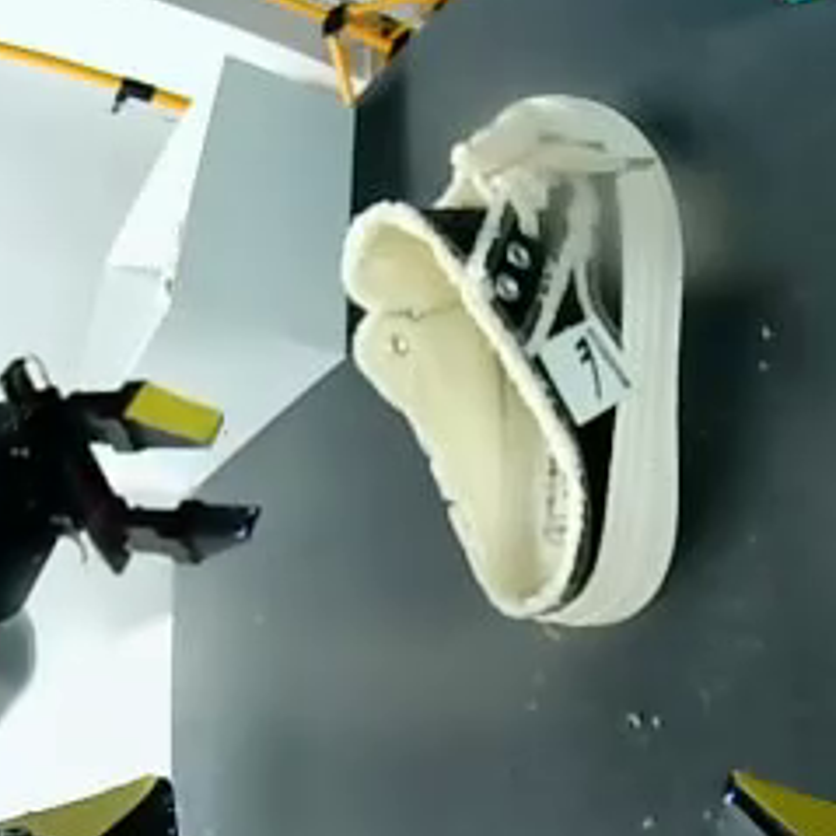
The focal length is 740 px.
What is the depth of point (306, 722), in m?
0.509
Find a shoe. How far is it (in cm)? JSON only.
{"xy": [522, 299], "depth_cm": 26.5}
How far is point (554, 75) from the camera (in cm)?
38.9
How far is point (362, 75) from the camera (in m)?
2.033
